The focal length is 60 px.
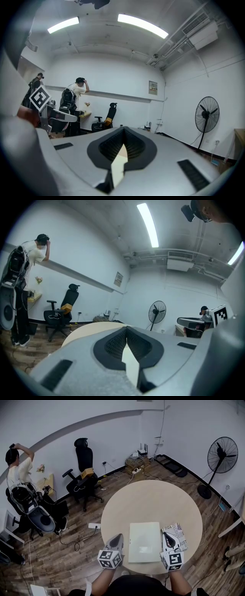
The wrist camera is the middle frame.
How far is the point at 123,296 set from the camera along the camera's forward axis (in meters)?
2.782

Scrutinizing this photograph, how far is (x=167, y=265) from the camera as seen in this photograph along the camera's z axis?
1.691 m

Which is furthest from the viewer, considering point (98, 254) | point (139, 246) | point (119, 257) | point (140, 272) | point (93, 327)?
point (140, 272)

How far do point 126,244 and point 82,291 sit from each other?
220.5 cm

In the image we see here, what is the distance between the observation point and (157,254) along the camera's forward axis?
171.1 cm

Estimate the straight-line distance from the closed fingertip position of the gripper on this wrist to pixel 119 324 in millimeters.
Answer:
791

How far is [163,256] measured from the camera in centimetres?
164.8

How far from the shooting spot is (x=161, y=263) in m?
2.027

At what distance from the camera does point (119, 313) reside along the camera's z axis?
271.4cm

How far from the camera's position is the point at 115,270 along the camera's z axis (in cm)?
206.5

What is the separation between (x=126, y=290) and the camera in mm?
2778

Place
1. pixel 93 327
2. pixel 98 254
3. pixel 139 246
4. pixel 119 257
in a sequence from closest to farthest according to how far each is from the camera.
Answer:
pixel 93 327
pixel 98 254
pixel 139 246
pixel 119 257

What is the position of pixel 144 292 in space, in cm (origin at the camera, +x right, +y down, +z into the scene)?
(88.9, -21.1, 231.5)

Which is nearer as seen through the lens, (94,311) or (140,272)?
(94,311)

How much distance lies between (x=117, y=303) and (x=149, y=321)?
61.26 inches

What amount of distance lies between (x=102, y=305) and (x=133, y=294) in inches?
55.24

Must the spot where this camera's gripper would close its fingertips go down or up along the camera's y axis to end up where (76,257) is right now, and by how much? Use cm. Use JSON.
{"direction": "up", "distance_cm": 100.4}

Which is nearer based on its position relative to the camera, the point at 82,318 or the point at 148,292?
the point at 82,318

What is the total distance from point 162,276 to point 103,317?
2.792m

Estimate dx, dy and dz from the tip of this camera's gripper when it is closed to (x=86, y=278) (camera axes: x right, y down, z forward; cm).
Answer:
(-104.9, -58.8, 128.7)

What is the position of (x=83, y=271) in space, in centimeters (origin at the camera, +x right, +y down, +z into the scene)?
(-99.4, -66.3, 120.2)

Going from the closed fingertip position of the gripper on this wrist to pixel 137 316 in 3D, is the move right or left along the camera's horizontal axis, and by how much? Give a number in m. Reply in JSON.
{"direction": "right", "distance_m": 0.573}

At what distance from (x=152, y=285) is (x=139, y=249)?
1495mm

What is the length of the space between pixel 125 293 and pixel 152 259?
1949mm

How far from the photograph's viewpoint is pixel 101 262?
1.525m

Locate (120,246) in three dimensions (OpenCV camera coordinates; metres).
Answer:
(-0.101, -1.918, 1.734)

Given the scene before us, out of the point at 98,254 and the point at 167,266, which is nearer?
the point at 98,254
